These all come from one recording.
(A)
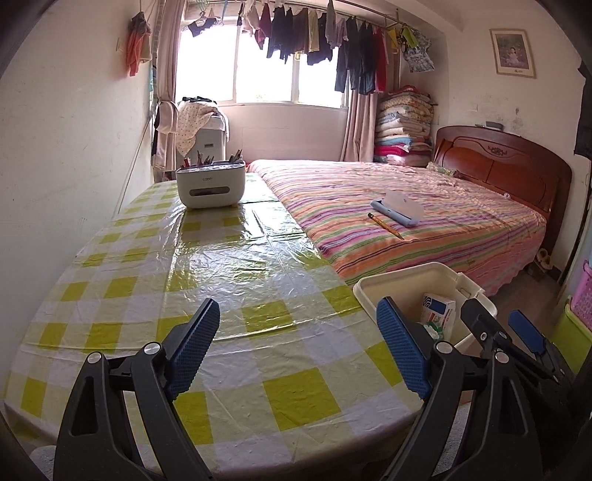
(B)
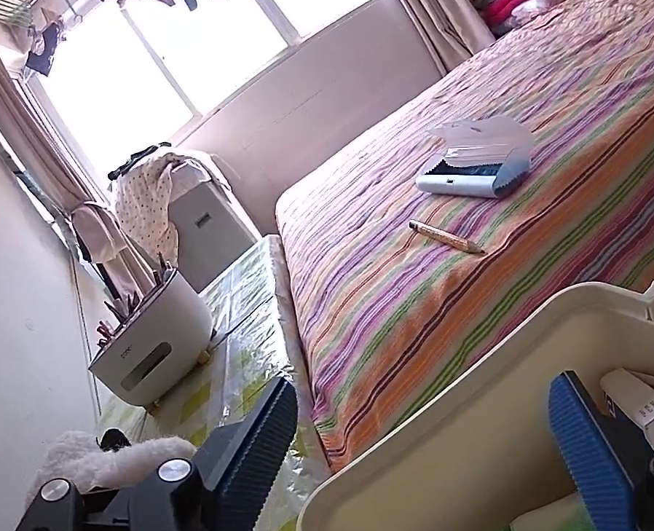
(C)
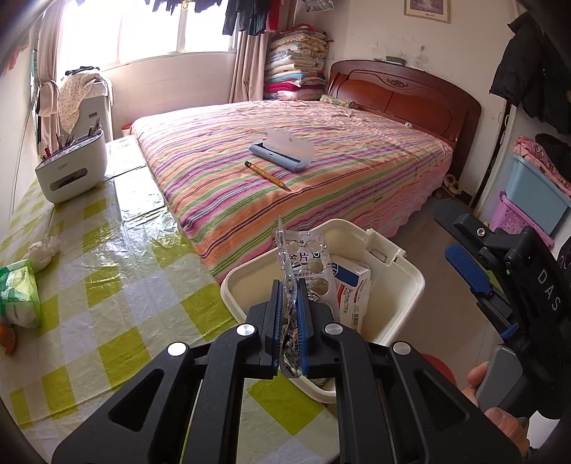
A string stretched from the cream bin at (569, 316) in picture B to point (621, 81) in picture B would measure 14.0 in.
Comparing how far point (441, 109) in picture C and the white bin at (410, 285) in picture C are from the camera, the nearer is the white bin at (410, 285) in picture C.
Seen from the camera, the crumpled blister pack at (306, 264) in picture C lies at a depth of 5.6 in.
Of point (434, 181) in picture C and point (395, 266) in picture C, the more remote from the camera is point (434, 181) in picture C.
